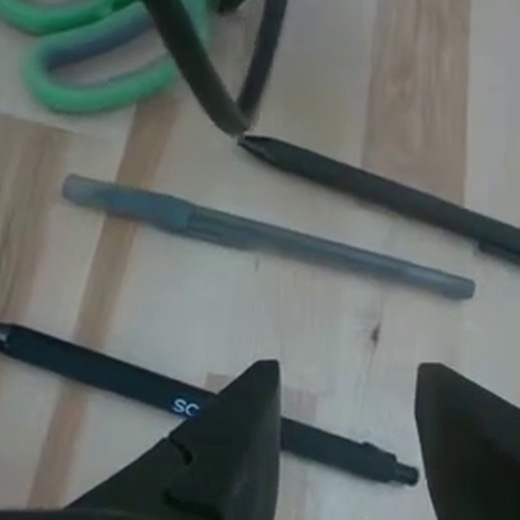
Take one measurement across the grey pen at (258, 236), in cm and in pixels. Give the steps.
Actual span ≈ 15.2 cm
Edge pixels: (62, 187), (473, 290)
Span in the image = √((473 - 62)² + (290 - 187)²) = 424 px
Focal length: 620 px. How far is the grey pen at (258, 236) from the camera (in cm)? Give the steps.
Depth = focal length · actual span / span in the image = 620 · 15.2 / 424 = 22.2 cm
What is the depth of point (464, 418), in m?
0.08
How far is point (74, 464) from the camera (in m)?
0.18
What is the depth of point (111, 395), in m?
0.19
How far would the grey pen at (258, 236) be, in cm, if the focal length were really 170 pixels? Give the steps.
Depth = focal length · actual span / span in the image = 170 · 15.2 / 424 = 6.1 cm
